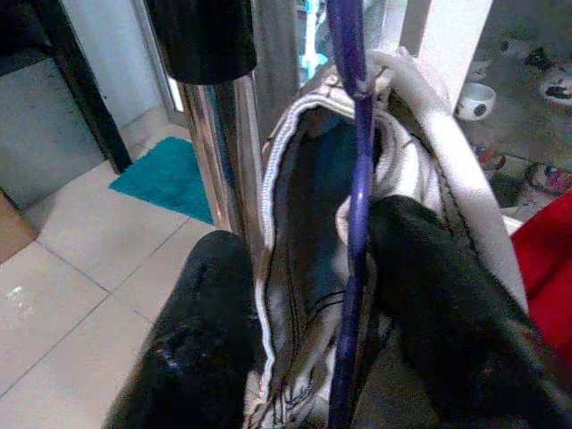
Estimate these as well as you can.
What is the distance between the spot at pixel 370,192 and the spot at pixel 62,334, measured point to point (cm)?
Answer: About 110.2 centimetres apart.
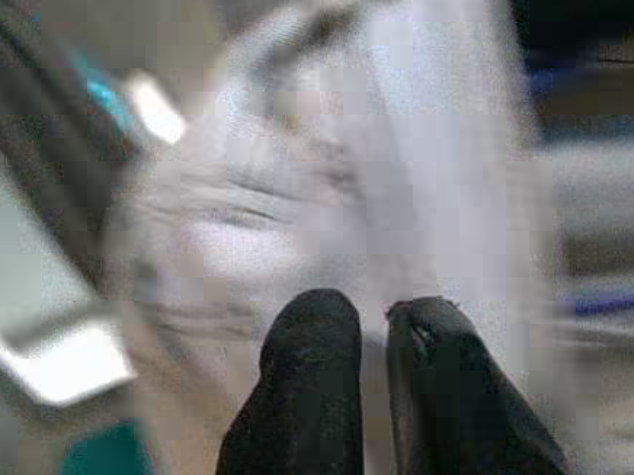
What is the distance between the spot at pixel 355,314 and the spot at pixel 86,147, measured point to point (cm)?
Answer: About 94.4 centimetres apart.
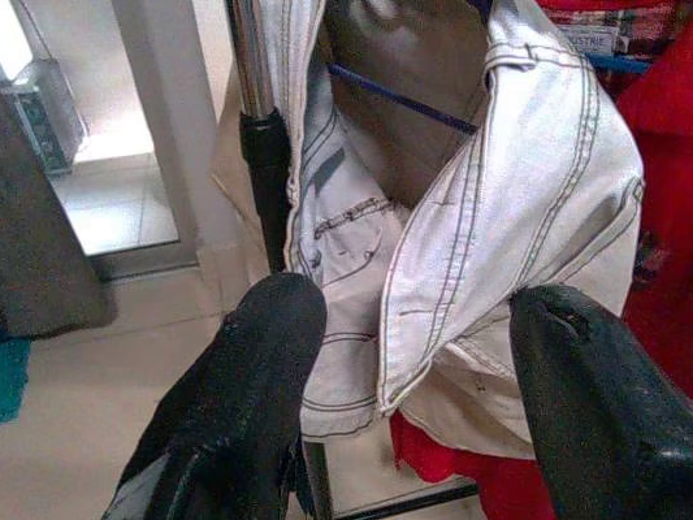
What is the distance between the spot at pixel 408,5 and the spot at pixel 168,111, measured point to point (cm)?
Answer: About 86.3 centimetres apart.
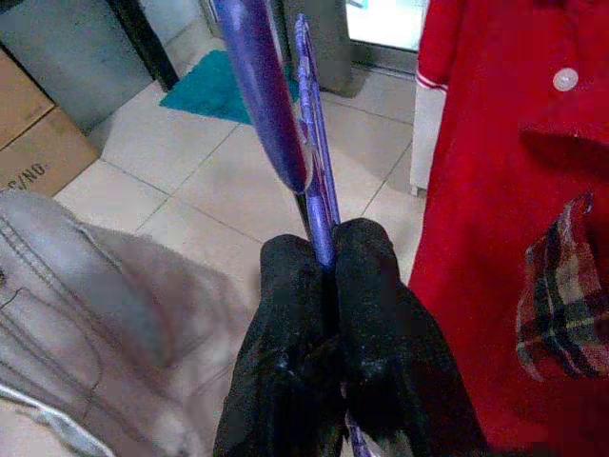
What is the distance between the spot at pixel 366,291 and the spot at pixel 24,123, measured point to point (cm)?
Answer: About 135.5 centimetres apart.
